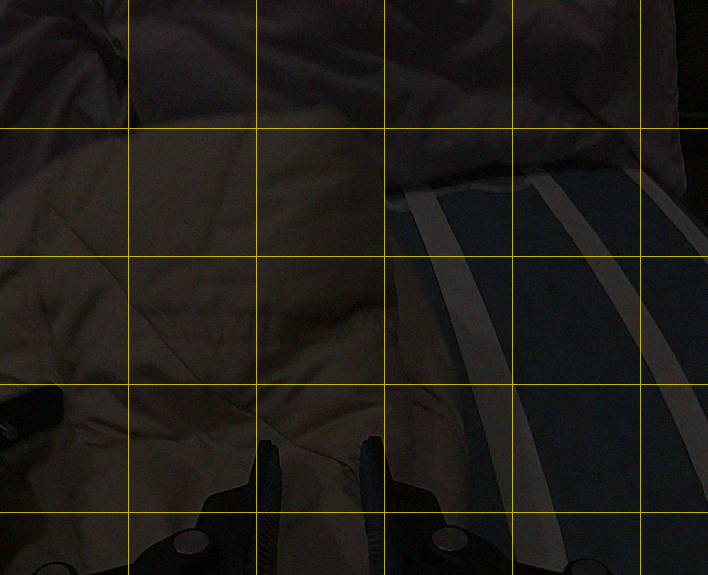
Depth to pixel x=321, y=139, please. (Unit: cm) 16.7 cm
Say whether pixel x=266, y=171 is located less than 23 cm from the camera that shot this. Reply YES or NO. YES
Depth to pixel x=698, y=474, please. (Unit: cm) 20.5 cm
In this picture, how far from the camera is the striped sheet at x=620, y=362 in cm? 27.3 cm
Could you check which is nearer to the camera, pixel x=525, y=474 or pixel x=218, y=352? pixel x=218, y=352
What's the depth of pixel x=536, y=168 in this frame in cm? 45.7 cm
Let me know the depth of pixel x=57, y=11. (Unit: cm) 35.2 cm
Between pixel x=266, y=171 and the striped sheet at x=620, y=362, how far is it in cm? 25.6 cm
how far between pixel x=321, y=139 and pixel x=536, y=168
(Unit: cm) 36.5 cm
